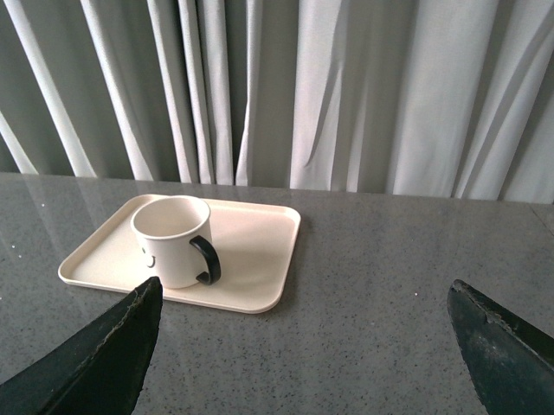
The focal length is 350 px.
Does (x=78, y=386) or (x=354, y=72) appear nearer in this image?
(x=78, y=386)

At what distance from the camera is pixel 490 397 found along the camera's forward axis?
83mm

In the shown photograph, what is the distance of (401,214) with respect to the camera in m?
0.570

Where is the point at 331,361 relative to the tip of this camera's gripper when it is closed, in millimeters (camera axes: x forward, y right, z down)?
(245, 46, 129)

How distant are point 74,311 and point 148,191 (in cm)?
29.8

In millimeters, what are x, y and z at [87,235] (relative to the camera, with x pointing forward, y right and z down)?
(537, -297, 38)

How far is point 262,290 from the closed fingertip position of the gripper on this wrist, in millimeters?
337

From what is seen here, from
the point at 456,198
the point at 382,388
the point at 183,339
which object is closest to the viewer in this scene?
the point at 382,388

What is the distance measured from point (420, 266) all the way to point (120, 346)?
44.9cm

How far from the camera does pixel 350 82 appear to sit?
51.4cm

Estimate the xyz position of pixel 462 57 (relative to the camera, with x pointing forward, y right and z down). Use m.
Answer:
(0.460, 0.250, -0.208)

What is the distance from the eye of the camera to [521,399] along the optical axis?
74mm

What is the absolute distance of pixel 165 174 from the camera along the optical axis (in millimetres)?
707

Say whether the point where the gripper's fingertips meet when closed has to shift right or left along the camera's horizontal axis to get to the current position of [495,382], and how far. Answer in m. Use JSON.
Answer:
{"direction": "right", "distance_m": 0.044}

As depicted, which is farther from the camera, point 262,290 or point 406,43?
point 406,43

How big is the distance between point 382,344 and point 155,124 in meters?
0.541

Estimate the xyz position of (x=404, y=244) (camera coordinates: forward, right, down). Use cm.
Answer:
(50.4, 18.6, 4.8)

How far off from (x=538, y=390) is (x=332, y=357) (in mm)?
302

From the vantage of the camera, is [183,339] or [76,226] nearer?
[183,339]

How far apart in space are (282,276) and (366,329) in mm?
124

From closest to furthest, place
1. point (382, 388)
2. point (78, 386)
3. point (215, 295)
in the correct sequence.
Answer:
point (78, 386)
point (382, 388)
point (215, 295)

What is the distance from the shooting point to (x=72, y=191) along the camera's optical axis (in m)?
0.663

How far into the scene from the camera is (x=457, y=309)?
9.6cm

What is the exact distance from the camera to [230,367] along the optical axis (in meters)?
0.343

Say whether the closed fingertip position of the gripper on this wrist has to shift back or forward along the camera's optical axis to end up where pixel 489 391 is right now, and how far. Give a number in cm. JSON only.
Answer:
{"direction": "back", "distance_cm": 1.7}

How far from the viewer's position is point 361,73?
51.3 cm

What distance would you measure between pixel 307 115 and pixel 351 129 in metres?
0.077
